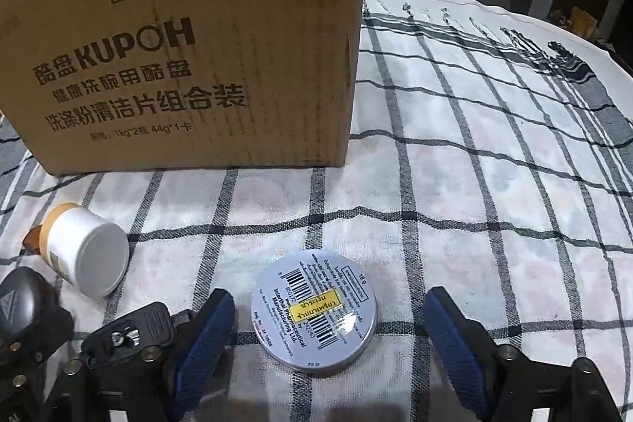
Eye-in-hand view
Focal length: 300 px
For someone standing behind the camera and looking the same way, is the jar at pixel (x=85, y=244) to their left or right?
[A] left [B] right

[A] left

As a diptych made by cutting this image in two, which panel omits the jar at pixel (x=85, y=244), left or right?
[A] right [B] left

[A] right

